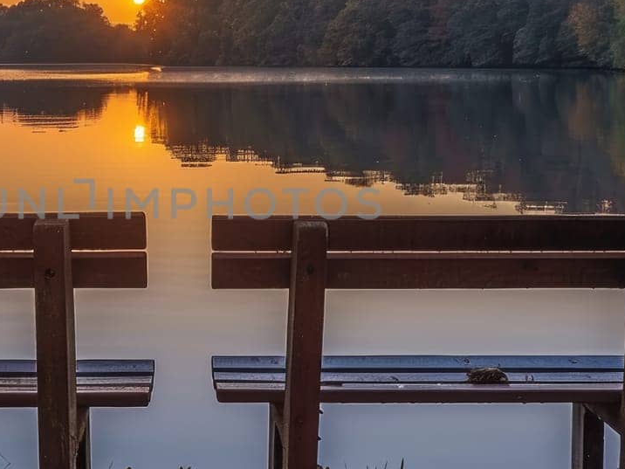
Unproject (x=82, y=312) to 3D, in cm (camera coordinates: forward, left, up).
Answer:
(1088, 225, -76)

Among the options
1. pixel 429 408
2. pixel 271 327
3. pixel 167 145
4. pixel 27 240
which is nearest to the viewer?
pixel 27 240

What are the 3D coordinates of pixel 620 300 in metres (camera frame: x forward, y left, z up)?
(11.41, -2.96, -0.64)

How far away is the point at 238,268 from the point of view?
3.75m

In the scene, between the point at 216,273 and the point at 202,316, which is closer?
the point at 216,273

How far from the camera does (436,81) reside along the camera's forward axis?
72.2 metres

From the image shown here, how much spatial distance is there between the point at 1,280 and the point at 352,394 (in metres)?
1.31

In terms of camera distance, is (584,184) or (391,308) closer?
(391,308)

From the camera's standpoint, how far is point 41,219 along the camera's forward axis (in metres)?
3.56

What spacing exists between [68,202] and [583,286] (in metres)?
16.0

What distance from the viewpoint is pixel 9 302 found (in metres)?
11.2

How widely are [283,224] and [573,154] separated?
82.8 feet

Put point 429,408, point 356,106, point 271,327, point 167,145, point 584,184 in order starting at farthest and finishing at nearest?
point 356,106, point 167,145, point 584,184, point 271,327, point 429,408

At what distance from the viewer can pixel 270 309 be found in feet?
35.7

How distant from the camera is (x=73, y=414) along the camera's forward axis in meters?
3.74

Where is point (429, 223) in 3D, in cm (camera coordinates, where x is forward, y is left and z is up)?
(373, -38, 4)

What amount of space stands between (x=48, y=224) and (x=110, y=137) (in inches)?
1102

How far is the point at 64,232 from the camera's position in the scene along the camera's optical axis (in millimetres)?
3549

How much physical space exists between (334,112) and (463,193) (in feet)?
71.3

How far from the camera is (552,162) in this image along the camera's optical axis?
86.5 feet

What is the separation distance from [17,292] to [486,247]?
8636 mm

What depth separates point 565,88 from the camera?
204ft

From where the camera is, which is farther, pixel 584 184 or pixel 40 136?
pixel 40 136
